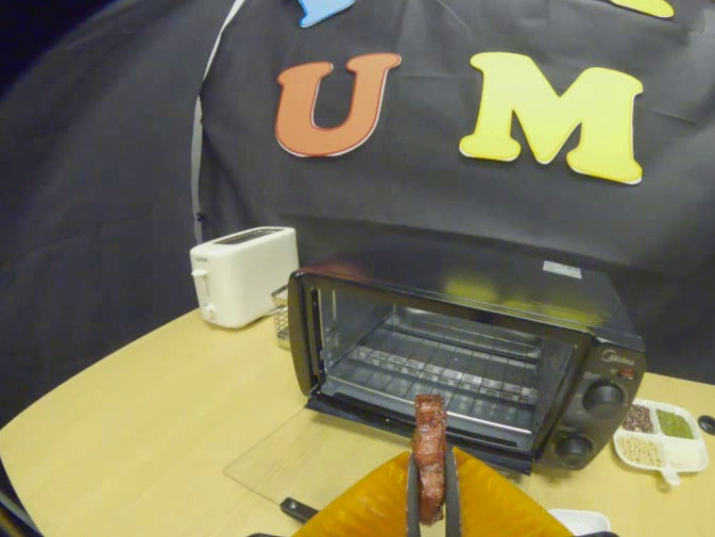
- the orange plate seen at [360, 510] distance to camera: 8cm
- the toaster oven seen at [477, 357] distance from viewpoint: 43cm
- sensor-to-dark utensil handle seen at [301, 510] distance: 22cm
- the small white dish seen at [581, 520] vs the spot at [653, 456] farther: The spot at [653, 456]
